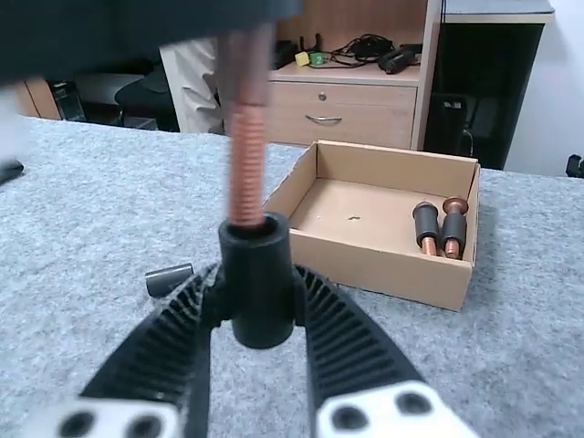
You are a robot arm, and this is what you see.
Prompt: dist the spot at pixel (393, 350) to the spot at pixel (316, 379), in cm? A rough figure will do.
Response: 2 centimetres

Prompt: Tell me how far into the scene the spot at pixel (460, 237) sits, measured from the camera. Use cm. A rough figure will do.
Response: 31 centimetres

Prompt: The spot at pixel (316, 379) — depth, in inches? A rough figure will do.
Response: 3 inches

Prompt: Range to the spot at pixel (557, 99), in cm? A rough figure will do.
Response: 138 centimetres

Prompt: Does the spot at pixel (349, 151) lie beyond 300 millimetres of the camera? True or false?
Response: true

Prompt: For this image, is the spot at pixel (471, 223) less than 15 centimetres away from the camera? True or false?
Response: false

